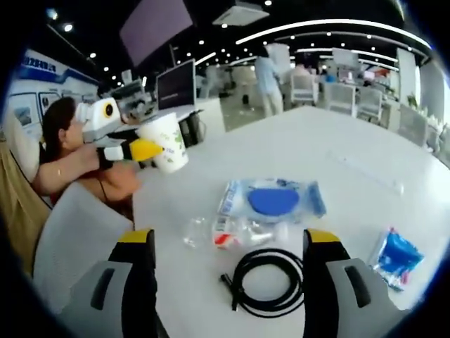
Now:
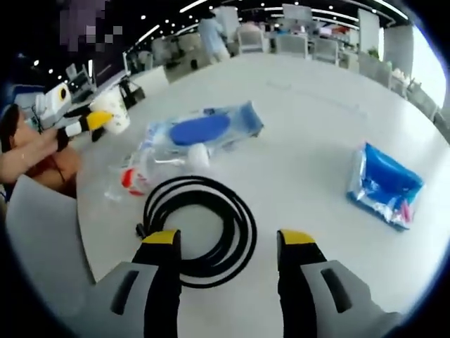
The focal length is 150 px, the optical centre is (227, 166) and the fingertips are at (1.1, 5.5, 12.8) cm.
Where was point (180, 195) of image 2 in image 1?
[263, 258]
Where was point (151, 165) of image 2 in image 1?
[247, 235]
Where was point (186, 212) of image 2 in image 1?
[264, 269]
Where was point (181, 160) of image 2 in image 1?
[269, 234]
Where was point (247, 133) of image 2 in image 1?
[313, 214]
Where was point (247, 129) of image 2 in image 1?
[314, 211]
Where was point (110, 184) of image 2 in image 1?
[190, 232]
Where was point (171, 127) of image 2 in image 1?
[248, 190]
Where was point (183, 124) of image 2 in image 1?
[260, 191]
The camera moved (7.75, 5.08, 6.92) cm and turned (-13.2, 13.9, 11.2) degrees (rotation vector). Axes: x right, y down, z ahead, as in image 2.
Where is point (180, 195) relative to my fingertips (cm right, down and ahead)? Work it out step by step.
Match in image 1: (263, 258)
Lens distortion: too large to triangulate
Depth ≈ 16.1 cm
Right of the camera ≈ -5.3 cm
Down from the camera ≈ 3.2 cm
From the fingertips = (right, down, depth) - fingertips = (-5.3, 3.2, 16.1) - (1.1, 5.5, 12.8) = (-6.4, -2.3, 3.3) cm
Between the fingers? no
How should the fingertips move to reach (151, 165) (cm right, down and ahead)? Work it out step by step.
Match in image 1: (247, 235)
Lens distortion: too large to triangulate
Depth ≈ 15.3 cm
Right of the camera ≈ -8.6 cm
Down from the camera ≈ -0.1 cm
From the fingertips = (right, down, depth) - fingertips = (-8.6, -0.1, 15.3) - (1.1, 5.5, 12.8) = (-9.7, -5.6, 2.5) cm
Between the fingers? no
